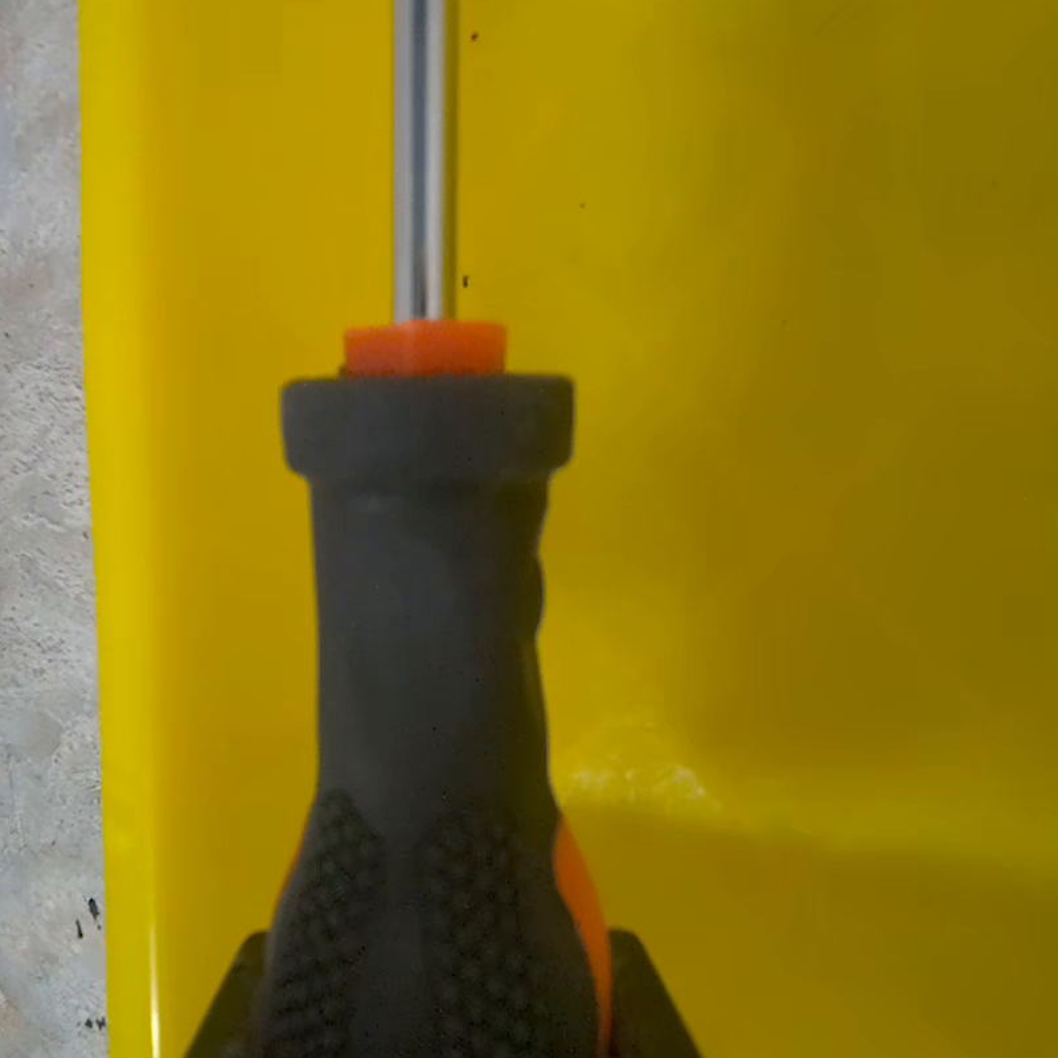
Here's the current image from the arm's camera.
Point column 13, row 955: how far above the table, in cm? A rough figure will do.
~0 centimeters.
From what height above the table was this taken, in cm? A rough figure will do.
~14 centimeters.
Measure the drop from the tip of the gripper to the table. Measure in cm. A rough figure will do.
~6 centimeters.
